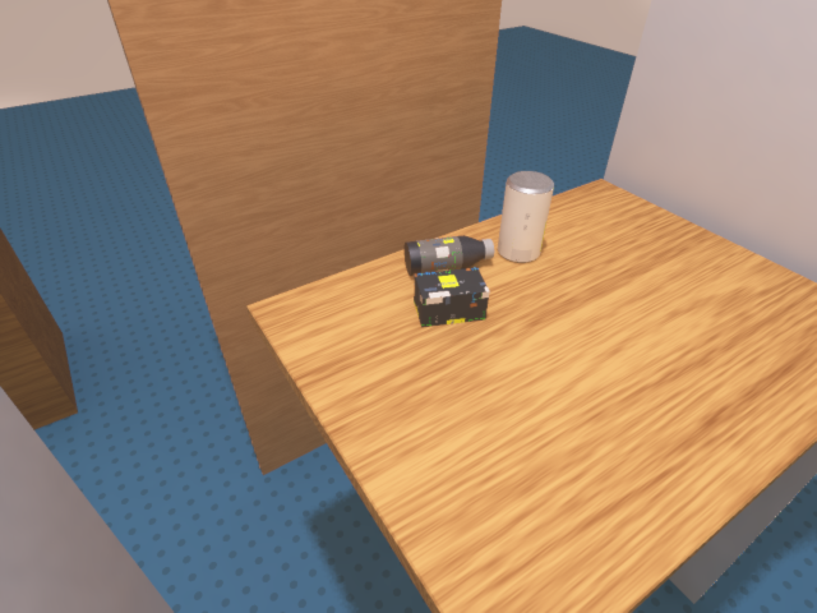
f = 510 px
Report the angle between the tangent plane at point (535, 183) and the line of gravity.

~89°

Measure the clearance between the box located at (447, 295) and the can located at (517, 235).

~101 mm

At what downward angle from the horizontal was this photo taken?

~40°

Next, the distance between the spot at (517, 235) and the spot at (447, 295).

~177 mm

